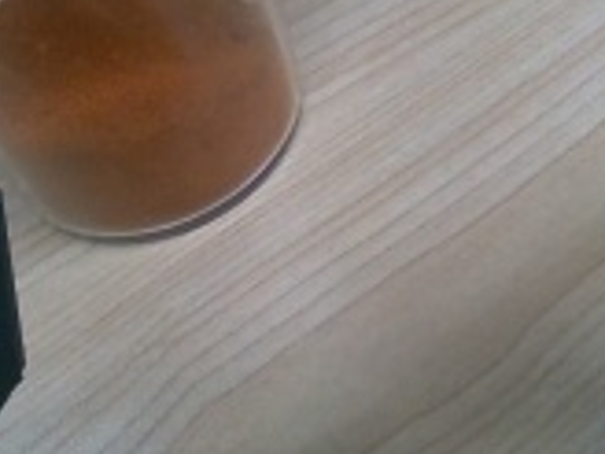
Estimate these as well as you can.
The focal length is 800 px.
distance camera to the jar at (90, 23) = 4.2 inches
farthest of pixel (499, 352) and pixel (525, 42) = pixel (525, 42)
measured depth of pixel (595, 53) = 5.8 inches
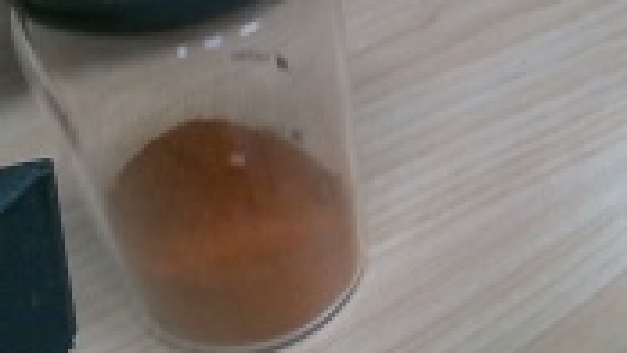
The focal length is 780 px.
distance camera to pixel (502, 48) = 8.8 inches
farthest of pixel (617, 27) and pixel (398, 225) = pixel (617, 27)
measured depth of pixel (578, 27) = 9.0 inches
